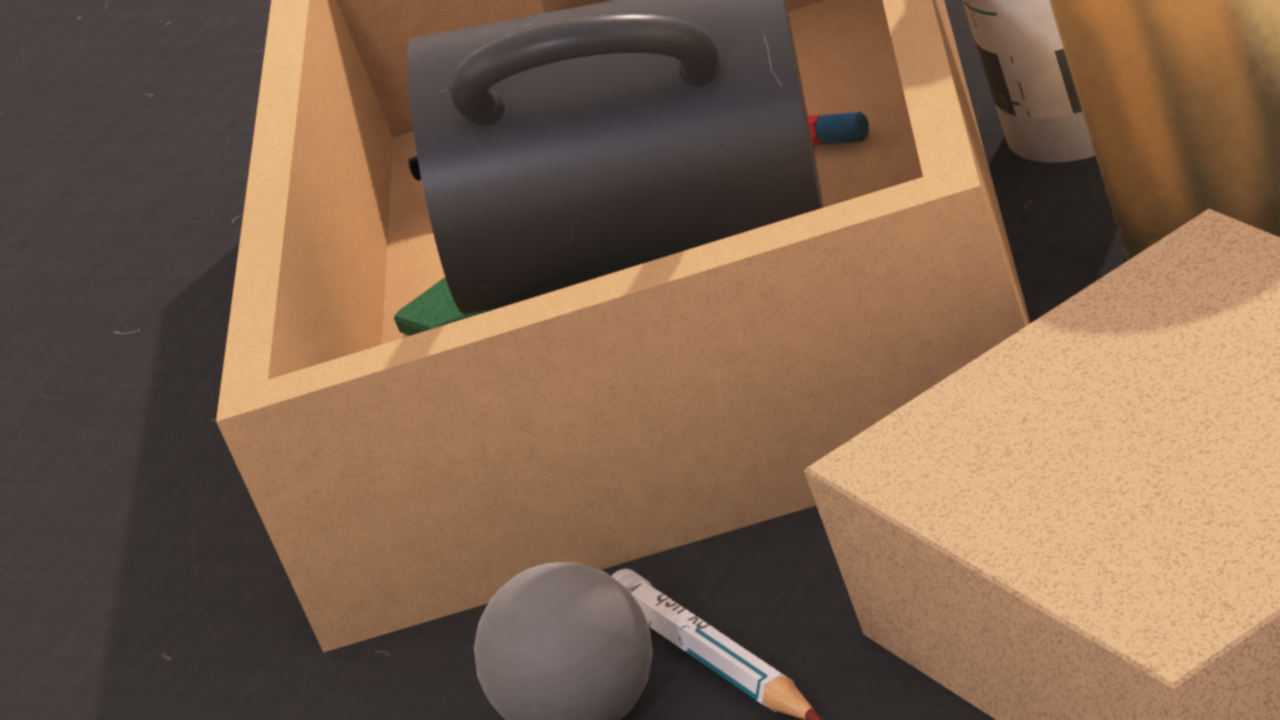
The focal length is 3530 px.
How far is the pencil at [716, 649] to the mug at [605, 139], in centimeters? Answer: 14.4
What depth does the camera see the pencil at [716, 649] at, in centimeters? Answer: 85.1
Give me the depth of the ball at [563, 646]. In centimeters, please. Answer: 82.8
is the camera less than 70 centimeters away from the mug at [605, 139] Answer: No
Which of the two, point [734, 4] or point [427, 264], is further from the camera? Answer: point [427, 264]
